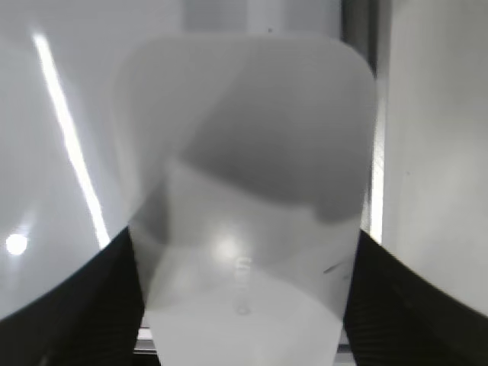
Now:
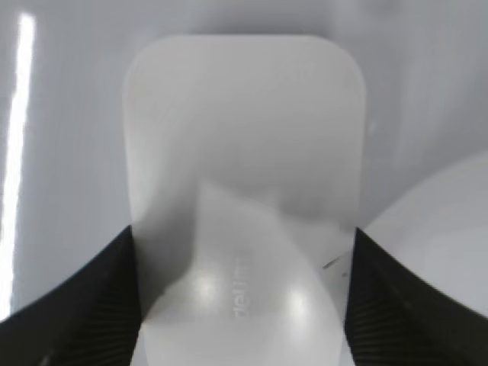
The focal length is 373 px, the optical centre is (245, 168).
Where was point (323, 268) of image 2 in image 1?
moved
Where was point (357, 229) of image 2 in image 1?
on the gripper
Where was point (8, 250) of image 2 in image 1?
out of view
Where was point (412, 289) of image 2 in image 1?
on the gripper
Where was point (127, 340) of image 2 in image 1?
on the gripper
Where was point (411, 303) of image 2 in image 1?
on the gripper
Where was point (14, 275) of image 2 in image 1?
out of view
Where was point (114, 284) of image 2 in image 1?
on the gripper
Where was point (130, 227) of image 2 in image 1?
on the gripper
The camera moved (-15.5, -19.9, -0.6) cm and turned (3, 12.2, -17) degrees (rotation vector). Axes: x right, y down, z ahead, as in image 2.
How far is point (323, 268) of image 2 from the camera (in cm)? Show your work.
In image 1: it moved, so can't triangulate
Estimated depth: about 10.6 cm
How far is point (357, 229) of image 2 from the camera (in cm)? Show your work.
In image 1: it moves with the camera, so can't triangulate
Estimated depth: about 10.7 cm
